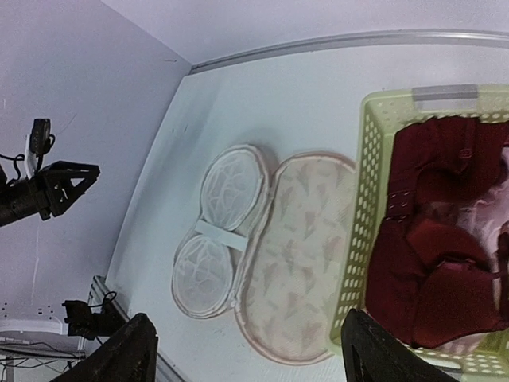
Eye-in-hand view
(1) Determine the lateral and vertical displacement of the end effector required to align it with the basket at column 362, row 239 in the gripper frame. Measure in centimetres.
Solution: Right: 12.7 centimetres; down: 8.7 centimetres
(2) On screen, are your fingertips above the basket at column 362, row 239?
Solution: No
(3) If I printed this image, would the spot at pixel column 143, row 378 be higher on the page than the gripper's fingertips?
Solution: No
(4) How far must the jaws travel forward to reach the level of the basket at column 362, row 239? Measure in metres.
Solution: 0.172 metres
